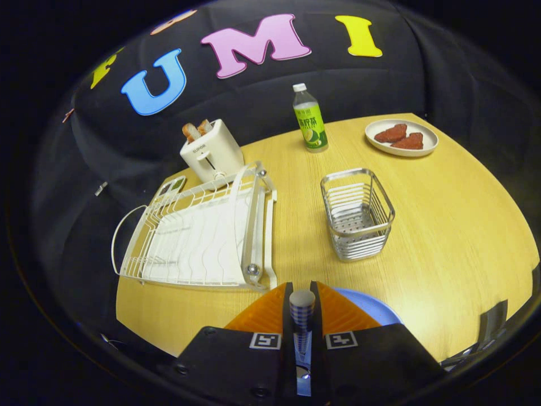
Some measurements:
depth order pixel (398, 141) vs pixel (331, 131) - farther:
pixel (331, 131)
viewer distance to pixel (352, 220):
10.6 inches
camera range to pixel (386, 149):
13.0 inches
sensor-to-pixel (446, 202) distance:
8.3 inches
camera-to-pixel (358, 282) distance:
8.0 inches
